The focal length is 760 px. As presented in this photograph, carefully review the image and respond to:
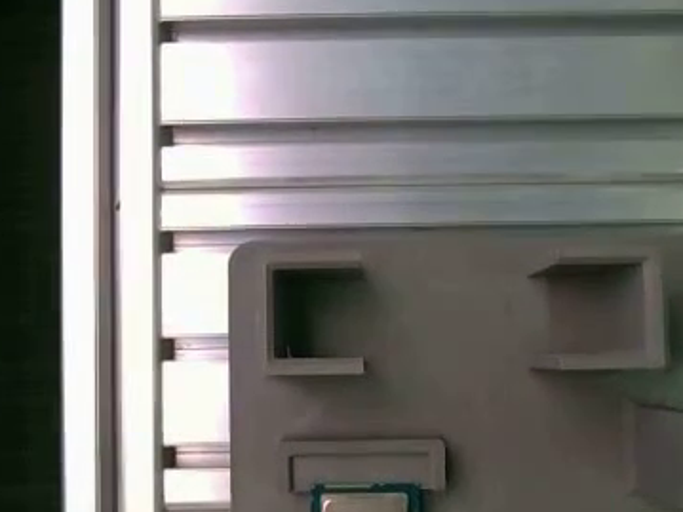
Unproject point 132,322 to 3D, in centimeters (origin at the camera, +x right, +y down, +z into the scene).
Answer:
(-7.8, 2.5, 27.9)

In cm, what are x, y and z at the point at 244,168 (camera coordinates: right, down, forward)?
(-3.7, -3.3, 28.8)

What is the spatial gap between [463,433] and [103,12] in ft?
0.68

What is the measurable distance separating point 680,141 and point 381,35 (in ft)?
0.39

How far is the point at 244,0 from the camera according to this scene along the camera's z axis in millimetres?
295

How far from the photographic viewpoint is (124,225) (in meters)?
0.28

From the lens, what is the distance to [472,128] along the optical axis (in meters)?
0.29

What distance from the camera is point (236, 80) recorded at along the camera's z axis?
0.29m

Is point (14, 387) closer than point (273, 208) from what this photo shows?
No

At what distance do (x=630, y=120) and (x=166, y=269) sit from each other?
18.3 cm

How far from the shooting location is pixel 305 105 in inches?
11.41

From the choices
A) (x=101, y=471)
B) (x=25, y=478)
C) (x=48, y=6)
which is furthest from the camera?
(x=48, y=6)

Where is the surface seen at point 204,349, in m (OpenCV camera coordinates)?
(-0.051, 0.035, 0.282)

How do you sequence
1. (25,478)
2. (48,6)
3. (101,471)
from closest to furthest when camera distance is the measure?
(101,471) < (25,478) < (48,6)

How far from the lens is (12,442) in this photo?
1.10 m

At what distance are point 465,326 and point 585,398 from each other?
5.0 cm

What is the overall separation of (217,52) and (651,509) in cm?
23.2

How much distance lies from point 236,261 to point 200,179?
0.117 feet

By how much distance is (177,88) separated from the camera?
291 millimetres

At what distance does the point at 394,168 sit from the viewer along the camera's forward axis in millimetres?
288

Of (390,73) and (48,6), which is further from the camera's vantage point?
(48,6)

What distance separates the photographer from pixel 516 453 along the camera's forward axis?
266 millimetres

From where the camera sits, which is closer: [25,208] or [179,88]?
[179,88]
